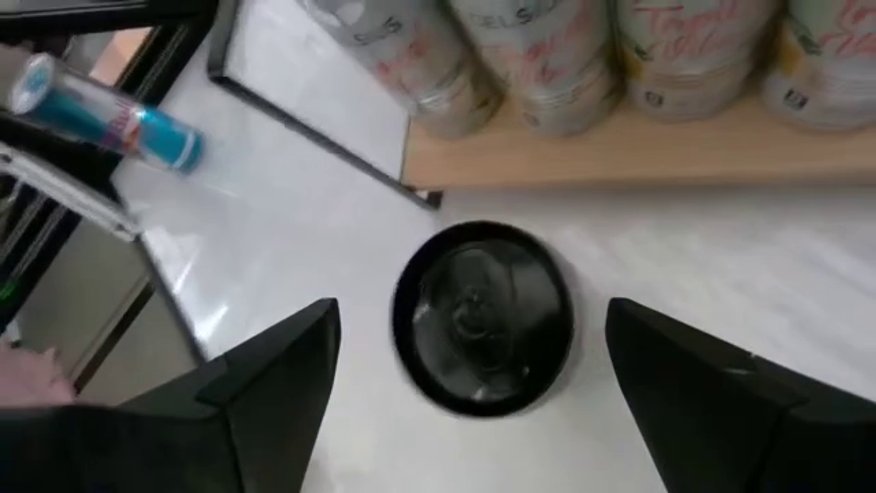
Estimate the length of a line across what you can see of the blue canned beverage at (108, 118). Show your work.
Physical size ≈ 4.7 cm
Opposite edges: (96, 143), (120, 94)
Apparent size = √((120 - 96)² + (143 - 94)²) = 55 px
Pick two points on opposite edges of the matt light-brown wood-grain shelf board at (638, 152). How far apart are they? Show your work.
Physical size ≈ 3.7 cm
Opposite edges: (638, 113), (639, 184)
Apparent size = √((639 - 638)² + (184 - 113)²) = 71 px
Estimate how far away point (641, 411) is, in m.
0.094
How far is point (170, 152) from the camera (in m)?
0.417
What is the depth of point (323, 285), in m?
0.341
